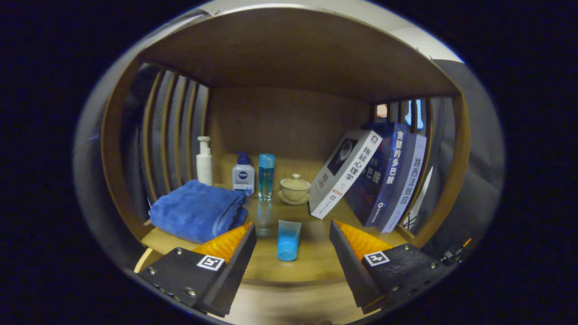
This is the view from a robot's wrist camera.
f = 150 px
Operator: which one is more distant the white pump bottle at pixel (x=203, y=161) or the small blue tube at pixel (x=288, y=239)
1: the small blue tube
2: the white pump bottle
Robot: 2
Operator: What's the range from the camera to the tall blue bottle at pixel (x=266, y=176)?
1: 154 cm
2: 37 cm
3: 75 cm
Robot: 2
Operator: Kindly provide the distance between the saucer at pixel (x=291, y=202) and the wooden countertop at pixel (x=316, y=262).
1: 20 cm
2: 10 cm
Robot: 1
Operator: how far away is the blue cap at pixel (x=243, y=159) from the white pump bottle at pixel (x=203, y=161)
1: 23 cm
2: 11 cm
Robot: 2
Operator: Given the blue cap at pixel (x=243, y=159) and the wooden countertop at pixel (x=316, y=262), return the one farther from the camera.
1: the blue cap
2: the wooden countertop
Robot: 1
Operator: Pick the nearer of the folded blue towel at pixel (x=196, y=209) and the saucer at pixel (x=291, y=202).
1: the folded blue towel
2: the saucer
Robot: 1
